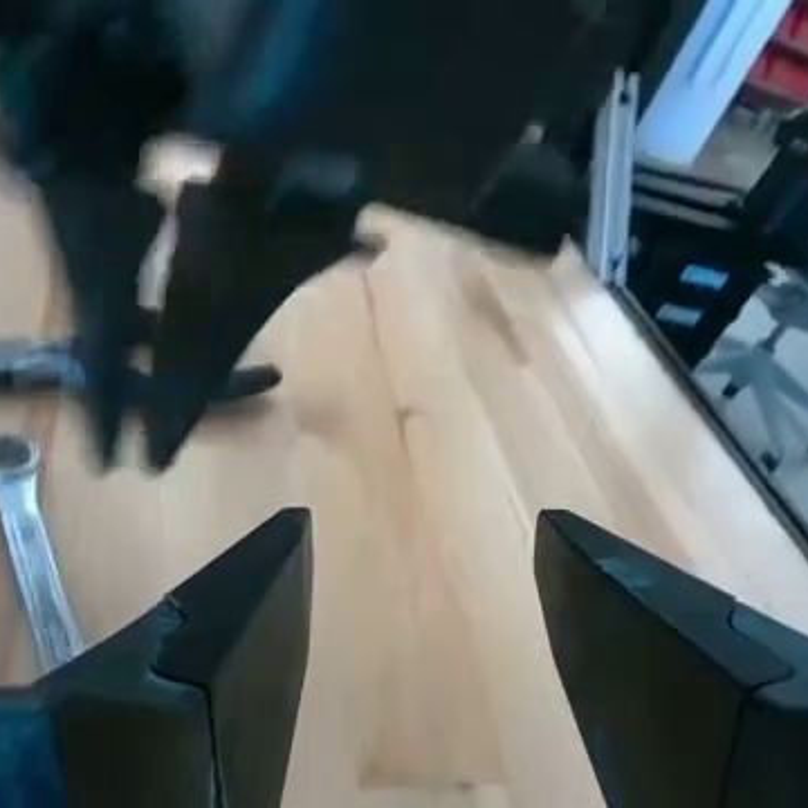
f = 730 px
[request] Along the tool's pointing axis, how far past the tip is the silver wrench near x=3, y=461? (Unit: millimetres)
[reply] 112 mm
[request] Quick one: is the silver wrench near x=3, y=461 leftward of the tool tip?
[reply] yep
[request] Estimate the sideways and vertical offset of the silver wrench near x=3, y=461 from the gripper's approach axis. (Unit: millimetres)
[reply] left 123 mm, down 37 mm
